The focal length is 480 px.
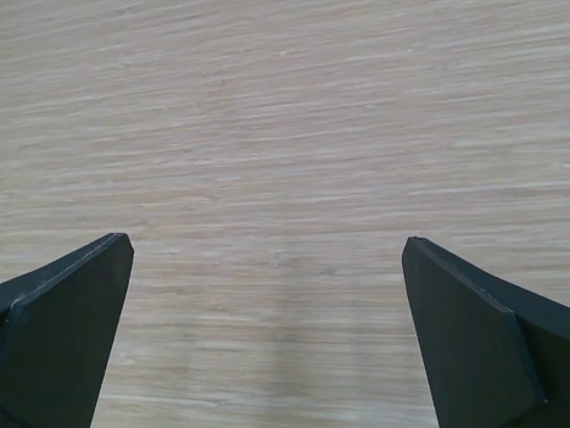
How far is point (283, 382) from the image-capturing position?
268 mm

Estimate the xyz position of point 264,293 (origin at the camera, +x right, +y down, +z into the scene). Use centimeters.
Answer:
(-1.3, 4.8, 29.6)

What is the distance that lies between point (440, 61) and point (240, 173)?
166mm

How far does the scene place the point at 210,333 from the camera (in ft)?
0.961

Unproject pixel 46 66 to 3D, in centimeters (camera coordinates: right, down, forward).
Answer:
(-24.6, -15.2, 47.6)

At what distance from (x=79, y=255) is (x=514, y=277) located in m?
0.226

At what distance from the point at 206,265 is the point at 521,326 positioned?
250 millimetres

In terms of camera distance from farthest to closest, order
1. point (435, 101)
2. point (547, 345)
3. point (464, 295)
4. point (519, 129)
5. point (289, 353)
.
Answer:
point (435, 101), point (519, 129), point (289, 353), point (464, 295), point (547, 345)

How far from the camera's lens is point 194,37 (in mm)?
433

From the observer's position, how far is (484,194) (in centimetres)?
28.7

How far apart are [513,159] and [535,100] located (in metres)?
0.048

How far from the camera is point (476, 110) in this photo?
315 mm

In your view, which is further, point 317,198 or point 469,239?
point 317,198

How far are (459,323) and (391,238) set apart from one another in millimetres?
183

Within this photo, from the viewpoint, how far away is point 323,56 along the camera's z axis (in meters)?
0.376

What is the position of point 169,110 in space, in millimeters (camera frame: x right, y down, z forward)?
(-97, -87, 395)

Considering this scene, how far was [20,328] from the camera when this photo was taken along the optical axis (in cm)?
8.6

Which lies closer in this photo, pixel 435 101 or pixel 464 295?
pixel 464 295

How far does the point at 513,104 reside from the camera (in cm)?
31.0

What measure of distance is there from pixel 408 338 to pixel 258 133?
18.1 centimetres

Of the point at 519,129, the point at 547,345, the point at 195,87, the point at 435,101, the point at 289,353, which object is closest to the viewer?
the point at 547,345

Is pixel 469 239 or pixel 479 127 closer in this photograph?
pixel 469 239

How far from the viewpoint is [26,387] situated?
90 millimetres
